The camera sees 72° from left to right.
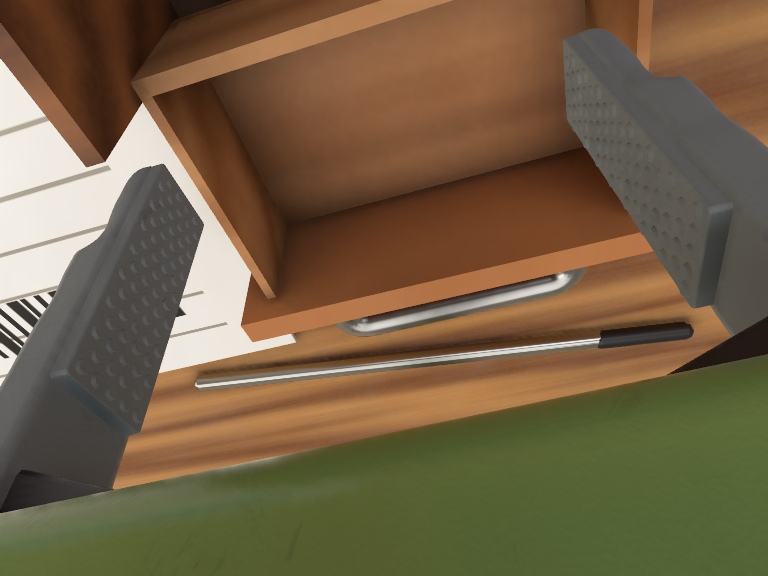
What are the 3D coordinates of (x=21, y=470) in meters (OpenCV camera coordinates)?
(-0.056, 0.028, 0.082)

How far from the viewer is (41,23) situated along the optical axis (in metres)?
0.14

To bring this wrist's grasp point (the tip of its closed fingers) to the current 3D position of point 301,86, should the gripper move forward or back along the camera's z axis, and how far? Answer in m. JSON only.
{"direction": "forward", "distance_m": 0.086}

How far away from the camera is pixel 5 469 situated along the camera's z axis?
3.15 inches

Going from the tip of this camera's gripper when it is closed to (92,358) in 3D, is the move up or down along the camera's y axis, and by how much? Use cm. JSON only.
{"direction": "down", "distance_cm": 5.2}

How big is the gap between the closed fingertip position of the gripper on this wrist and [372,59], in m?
0.10

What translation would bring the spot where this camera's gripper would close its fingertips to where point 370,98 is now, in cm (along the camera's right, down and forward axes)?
(-0.1, -4.4, 9.1)

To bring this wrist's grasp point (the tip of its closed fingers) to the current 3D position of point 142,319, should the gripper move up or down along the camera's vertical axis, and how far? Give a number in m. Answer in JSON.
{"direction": "down", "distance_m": 0.046}

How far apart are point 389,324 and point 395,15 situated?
0.15 metres

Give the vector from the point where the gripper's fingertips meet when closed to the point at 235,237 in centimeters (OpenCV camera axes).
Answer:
(-5.5, 1.8, 7.5)

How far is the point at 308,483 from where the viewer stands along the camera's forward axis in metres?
0.05

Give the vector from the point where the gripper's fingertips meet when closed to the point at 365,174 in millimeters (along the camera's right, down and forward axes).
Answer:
(-4, -17, 118)

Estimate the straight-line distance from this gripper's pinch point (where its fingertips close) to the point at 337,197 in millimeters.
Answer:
128

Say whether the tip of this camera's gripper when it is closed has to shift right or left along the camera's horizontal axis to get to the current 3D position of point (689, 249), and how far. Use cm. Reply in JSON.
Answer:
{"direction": "right", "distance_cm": 5.3}

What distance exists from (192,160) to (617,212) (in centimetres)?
16.7

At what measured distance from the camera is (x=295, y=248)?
0.26 metres

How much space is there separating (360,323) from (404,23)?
142 millimetres

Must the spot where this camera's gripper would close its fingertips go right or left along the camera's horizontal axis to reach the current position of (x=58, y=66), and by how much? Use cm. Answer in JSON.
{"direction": "left", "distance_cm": 7.9}

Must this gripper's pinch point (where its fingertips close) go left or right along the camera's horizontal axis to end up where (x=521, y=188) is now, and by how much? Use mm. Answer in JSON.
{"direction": "right", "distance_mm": 69}

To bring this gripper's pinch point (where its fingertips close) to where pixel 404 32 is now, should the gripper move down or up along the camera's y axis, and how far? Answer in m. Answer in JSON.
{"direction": "up", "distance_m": 0.064}
